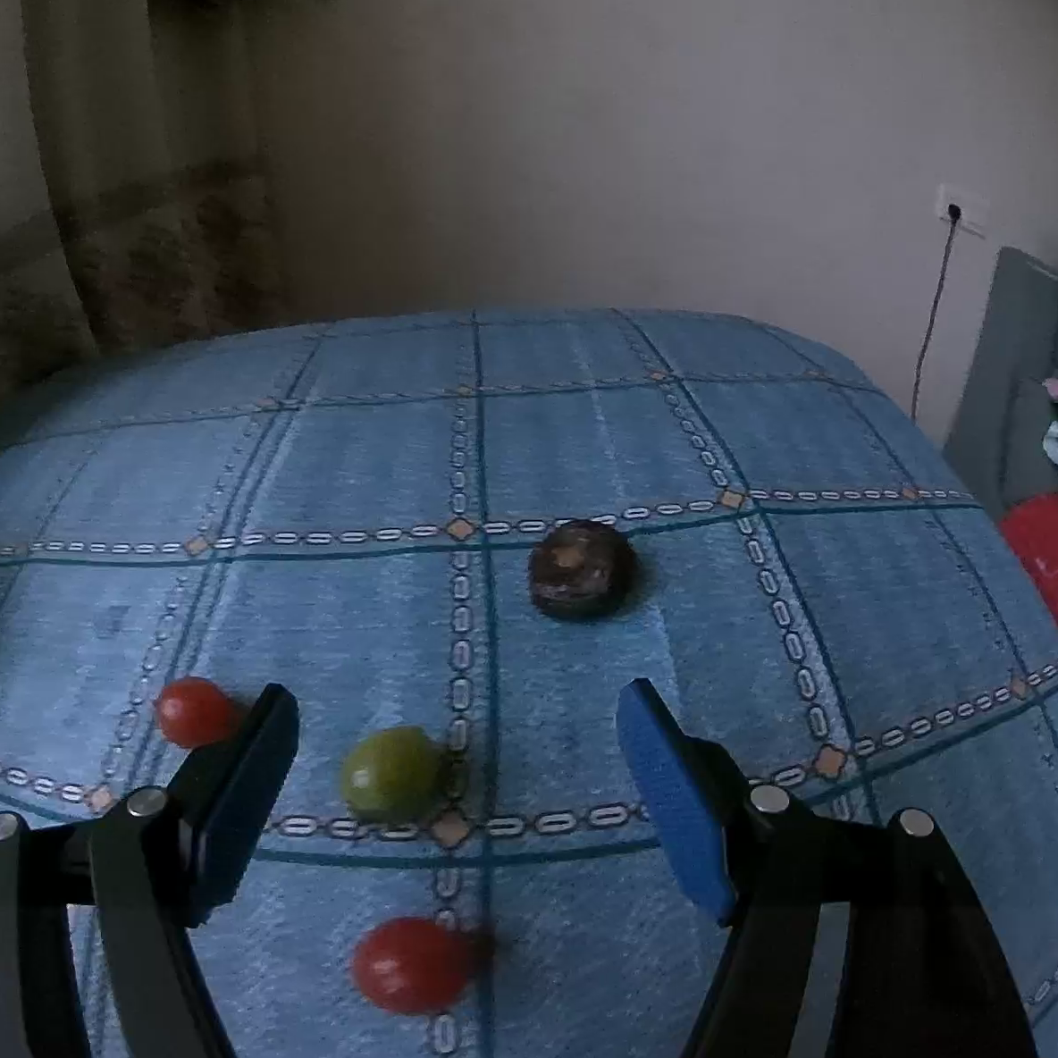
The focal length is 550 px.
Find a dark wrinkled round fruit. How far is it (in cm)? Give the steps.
Position in the image: (584, 566)
Opposite edges: (529, 569), (636, 569)
Span in pixels = 636 - 529 = 107 px
Physical span ≈ 4.0 cm
Depth = focal length * physical span / span in pixels = 550 * 4.0 / 107 = 20.6 cm
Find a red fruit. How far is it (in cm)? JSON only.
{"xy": [410, 966], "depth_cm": 10.3}
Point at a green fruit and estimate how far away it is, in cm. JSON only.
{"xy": [390, 781], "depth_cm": 14.0}
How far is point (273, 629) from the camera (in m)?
0.208
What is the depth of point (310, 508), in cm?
25.8
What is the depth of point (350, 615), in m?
0.211
